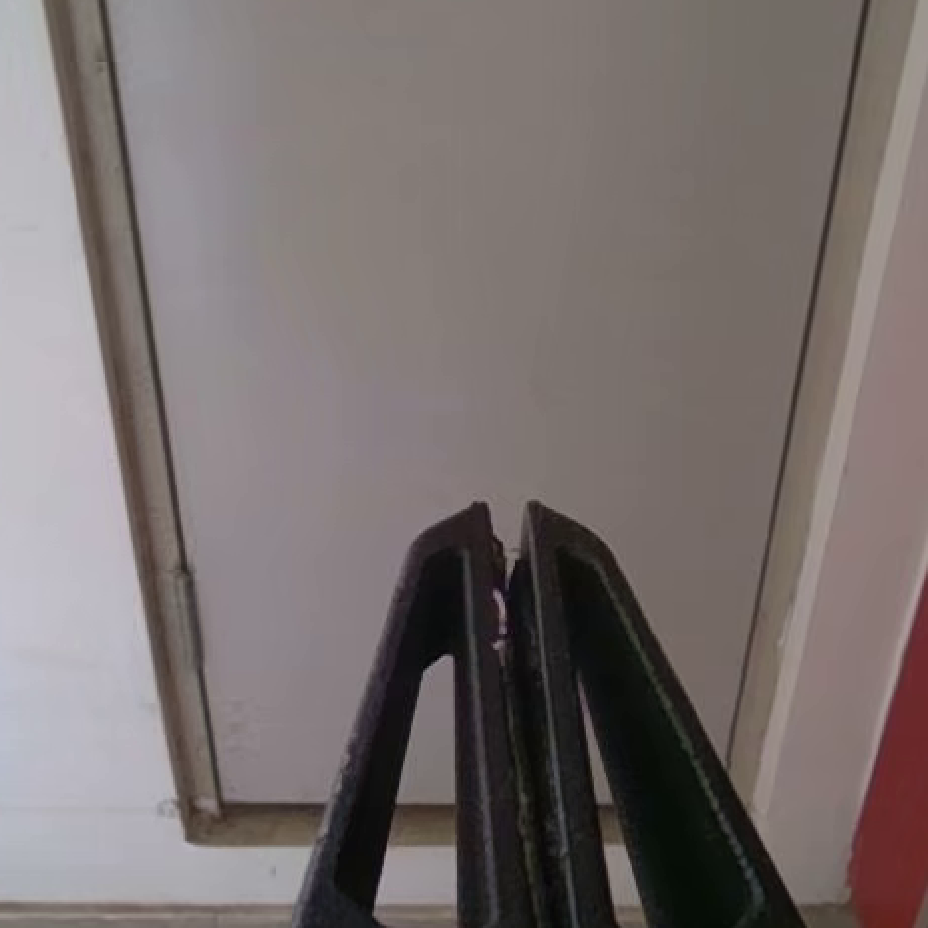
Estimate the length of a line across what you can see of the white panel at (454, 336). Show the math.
Physical size: about 51.1 cm
Edges: (155, 336), (803, 336)
Size in the image = 803 - 155 = 648 px
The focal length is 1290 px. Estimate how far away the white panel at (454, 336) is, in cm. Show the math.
Depth = focal length * physical size / size in the image = 1290 * 51.1 / 648 = 101.7 cm
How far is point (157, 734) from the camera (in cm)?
126.0
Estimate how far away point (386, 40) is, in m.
0.884
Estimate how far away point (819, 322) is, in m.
1.004
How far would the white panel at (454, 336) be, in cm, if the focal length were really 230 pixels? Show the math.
Depth = focal length * physical size / size in the image = 230 * 51.1 / 648 = 18.1 cm
